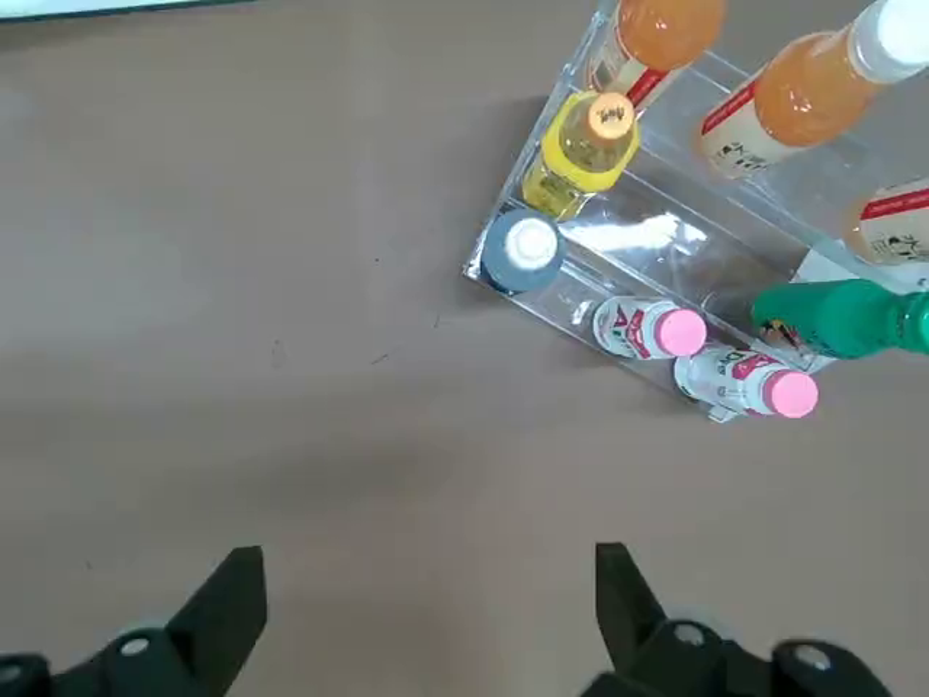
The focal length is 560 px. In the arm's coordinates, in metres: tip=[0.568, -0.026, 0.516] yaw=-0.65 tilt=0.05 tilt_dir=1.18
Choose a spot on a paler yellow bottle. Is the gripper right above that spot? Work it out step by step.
Paler yellow bottle: at (591, 138)
Where the gripper would land: (466, 369)
Error right in the image ≈ 0.083 m
Error up in the image ≈ 0.173 m
Image right, in the arm's axes = (cos(yaw), sin(yaw)) = (cos(-0.65), sin(-0.65)) = (0.796, -0.605)
Image up, in the arm's axes = (-sin(yaw), cos(yaw)) = (0.605, 0.796)
Move = error right × image right + error up × image up = 0.083 × (0.796, -0.605) + 0.173 × (0.605, 0.796) = (0.171, 0.087) m
New position = tip + move = (0.568, -0.026) + (0.171, 0.087) = (0.739, 0.061) m
Length of the move = √(0.171² + 0.087²) = 0.192 m
Lined up (within 0.02 m)? 0.192 ≥ 0.02, so no
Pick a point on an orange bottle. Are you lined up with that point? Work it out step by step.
Orange bottle: at (820, 83)
Where the gripper would land: (466, 369)
Error right in the image ≈ 0.201 m
Error up in the image ≈ 0.190 m
Image right, in the arm's axes = (cos(yaw), sin(yaw)) = (cos(-0.65), sin(-0.65)) = (0.796, -0.605)
Image up, in the arm's axes = (-sin(yaw), cos(yaw)) = (0.605, 0.796)
Move = error right × image right + error up × image up = 0.201 × (0.796, -0.605) + 0.190 × (0.605, 0.796) = (0.275, 0.030) m
New position = tip + move = (0.568, -0.026) + (0.275, 0.030) = (0.843, 0.004) m
Length of the move = √(0.275² + 0.030²) = 0.277 m
Lined up (within 0.02 m)? 0.277 ≥ 0.02, so no
